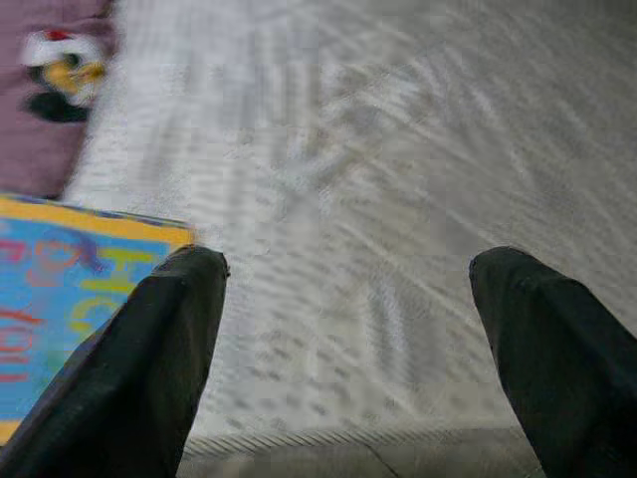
real distance pixel (247,360) to the book at (59,299) (millimetres) ... 141
real distance pixel (569,137) to pixel (271,201) (millimetres) ... 453
real distance pixel (427,28) to pixel (540,125) (millimetres) ... 269
real distance pixel (203,208) to pixel (209,414) (millimetres) ... 181
the book at (59,299) camera range (millimetres) ... 289
